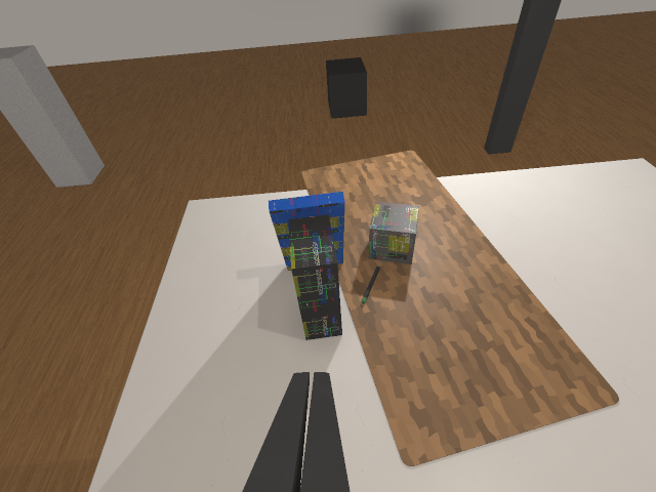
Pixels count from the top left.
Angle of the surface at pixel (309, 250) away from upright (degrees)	90°
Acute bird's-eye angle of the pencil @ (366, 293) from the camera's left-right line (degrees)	67°
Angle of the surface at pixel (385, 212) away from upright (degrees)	90°
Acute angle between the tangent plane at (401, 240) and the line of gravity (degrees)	0°
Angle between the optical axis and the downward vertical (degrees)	45°
